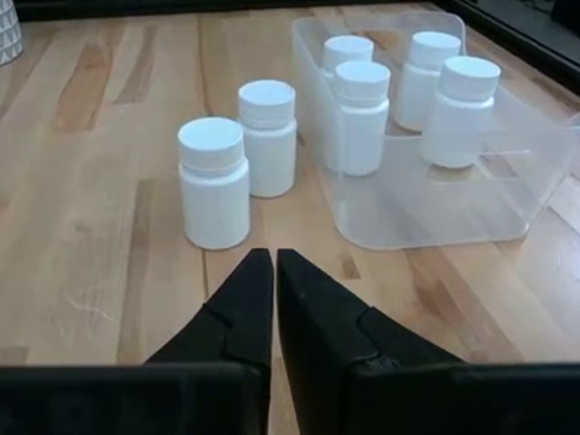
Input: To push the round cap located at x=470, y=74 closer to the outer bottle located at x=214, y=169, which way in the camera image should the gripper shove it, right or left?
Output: Left
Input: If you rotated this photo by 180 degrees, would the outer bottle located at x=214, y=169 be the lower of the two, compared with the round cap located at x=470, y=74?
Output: No
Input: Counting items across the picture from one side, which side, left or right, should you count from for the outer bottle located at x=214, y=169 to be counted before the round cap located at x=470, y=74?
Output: Left
